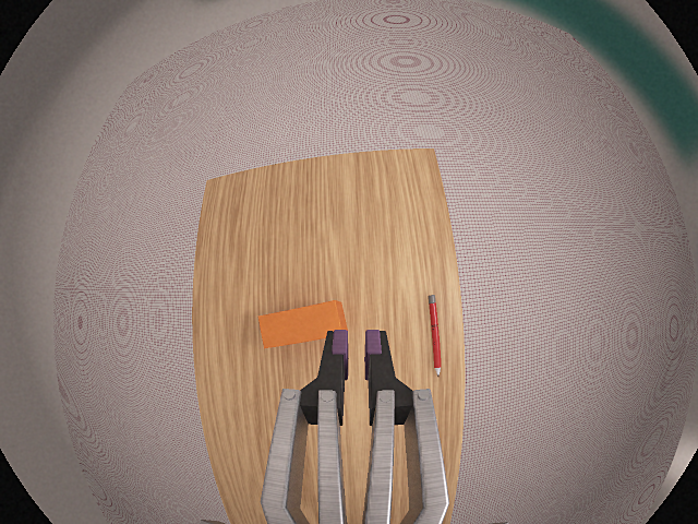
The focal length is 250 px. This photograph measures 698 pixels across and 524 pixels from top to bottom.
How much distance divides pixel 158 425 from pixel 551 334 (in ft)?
9.258

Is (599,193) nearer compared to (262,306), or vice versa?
(262,306)

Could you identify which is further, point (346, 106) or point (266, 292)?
point (346, 106)

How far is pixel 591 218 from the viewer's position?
1171mm

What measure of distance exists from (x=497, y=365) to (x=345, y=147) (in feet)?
5.221

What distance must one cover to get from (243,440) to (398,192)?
554 mm

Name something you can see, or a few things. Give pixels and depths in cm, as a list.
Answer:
- block [301, 324]: 32.9 cm
- marker [435, 333]: 35.5 cm

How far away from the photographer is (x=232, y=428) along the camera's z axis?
1.189ft

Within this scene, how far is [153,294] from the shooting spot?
1.427m

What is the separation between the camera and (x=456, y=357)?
1.157 ft

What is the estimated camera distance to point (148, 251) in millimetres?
1513

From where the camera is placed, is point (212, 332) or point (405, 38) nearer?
point (212, 332)

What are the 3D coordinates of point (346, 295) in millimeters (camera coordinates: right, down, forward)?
(-4, 54, 395)

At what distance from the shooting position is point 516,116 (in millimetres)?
1409

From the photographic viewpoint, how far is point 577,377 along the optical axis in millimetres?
976

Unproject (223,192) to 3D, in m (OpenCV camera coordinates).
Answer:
(-0.273, -0.150, 0.471)

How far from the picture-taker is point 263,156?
153.9cm

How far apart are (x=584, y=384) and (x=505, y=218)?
128.2cm
